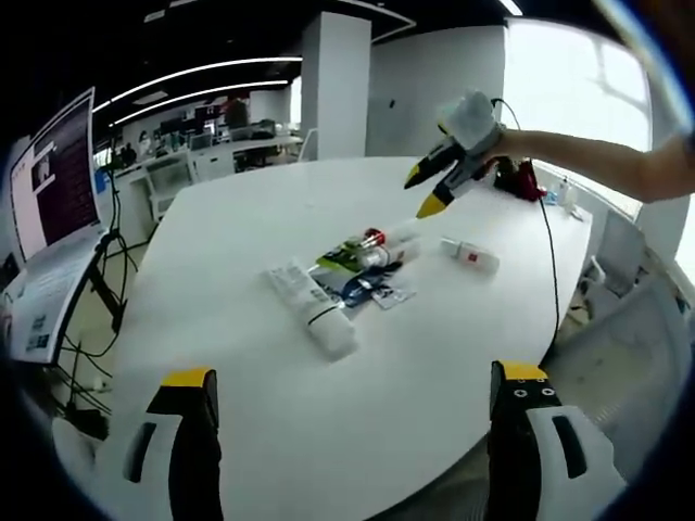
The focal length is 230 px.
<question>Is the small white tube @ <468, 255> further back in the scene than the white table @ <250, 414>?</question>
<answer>yes</answer>
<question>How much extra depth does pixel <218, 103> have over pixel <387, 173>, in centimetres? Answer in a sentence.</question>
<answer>The depth gap between pixel <387, 173> and the farther pixel <218, 103> is 240.8 cm.</answer>
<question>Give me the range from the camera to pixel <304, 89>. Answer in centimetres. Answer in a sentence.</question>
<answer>In this image, the depth of pixel <304, 89> is roughly 243.2 cm.</answer>
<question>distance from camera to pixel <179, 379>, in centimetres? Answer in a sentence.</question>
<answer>The photo places pixel <179, 379> at a depth of 7.2 cm.</answer>
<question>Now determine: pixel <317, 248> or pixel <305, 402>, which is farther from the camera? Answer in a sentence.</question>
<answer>Comparing pixel <317, 248> with pixel <305, 402>, the object at greater depth is pixel <317, 248>.</answer>
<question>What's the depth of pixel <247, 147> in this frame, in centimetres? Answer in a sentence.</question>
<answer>From where the picture was taken, pixel <247, 147> is about 202.6 cm away.</answer>
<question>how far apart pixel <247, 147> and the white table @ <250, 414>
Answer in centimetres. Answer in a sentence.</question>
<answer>The distance separating pixel <247, 147> and the white table @ <250, 414> is roughly 250.3 cm.</answer>
